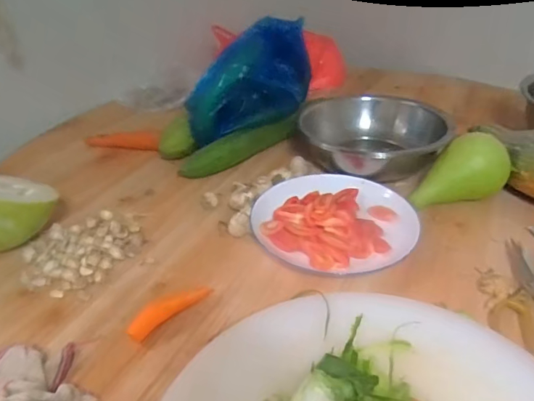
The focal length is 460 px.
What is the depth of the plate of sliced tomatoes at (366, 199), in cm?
68.4
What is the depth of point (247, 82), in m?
0.856
